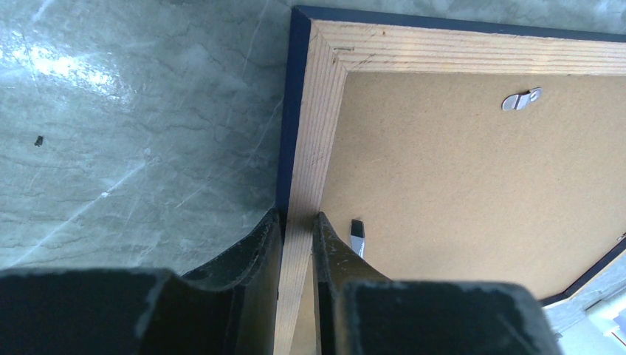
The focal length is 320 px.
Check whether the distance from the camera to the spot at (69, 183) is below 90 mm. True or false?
False
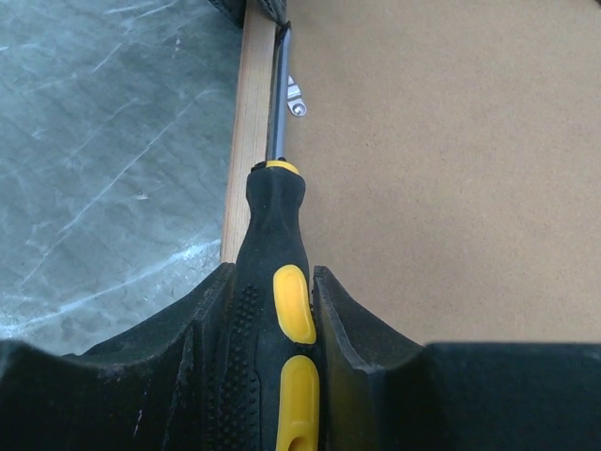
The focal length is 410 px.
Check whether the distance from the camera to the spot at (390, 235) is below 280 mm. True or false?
True
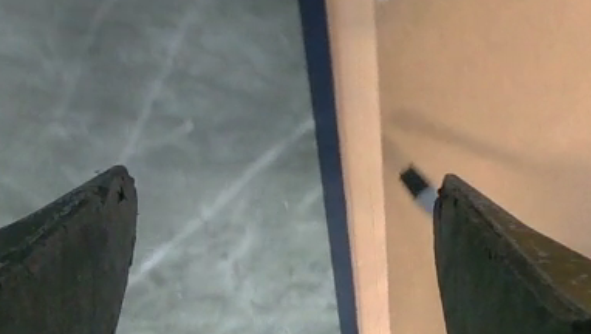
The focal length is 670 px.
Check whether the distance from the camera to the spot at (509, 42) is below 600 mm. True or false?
True
